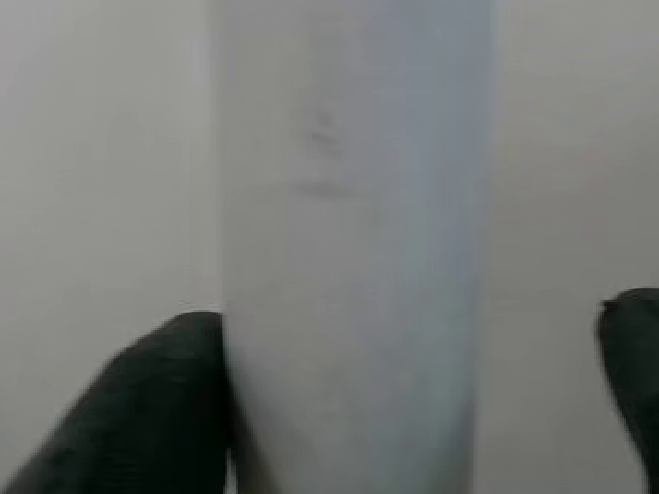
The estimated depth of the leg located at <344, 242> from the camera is 0.075 m.
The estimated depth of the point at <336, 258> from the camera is 0.075 m.
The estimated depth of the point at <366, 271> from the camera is 0.075 m.
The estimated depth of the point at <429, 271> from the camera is 0.078 m.
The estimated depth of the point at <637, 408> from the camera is 0.079 m.
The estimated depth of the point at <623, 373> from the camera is 0.086 m.
